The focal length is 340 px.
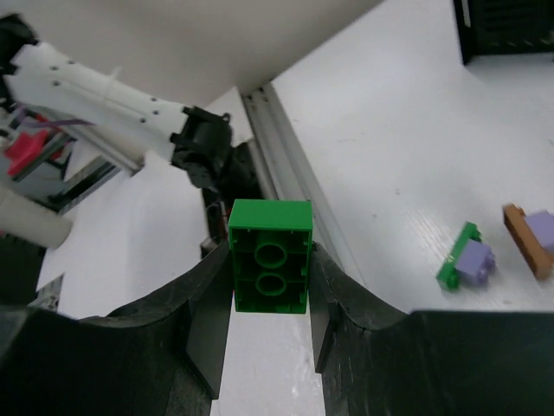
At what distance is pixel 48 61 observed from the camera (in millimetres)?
386

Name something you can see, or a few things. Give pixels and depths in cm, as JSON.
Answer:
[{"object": "brown lego", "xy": [524, 235], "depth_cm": 29.2}, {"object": "flat green lego", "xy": [449, 273], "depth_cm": 31.0}]

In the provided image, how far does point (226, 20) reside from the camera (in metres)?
0.644

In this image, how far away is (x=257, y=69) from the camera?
2.381 feet

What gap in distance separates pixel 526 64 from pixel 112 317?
51.3 cm

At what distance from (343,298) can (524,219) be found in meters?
0.293

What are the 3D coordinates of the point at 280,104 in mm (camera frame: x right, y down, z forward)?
(-9, -191, 641)

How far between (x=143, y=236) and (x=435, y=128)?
1.756ft

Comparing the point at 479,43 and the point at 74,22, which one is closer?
the point at 479,43

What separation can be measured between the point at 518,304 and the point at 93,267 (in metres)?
0.710

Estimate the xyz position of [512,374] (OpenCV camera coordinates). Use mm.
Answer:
(21, 15, 30)

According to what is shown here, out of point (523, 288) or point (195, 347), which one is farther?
point (523, 288)

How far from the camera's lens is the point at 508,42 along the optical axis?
1.353ft

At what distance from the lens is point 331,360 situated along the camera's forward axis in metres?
0.070

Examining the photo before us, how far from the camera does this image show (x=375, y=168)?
17.66 inches

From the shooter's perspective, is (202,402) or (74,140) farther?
(74,140)

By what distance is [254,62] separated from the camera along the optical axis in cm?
71.3

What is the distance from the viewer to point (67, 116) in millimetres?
664
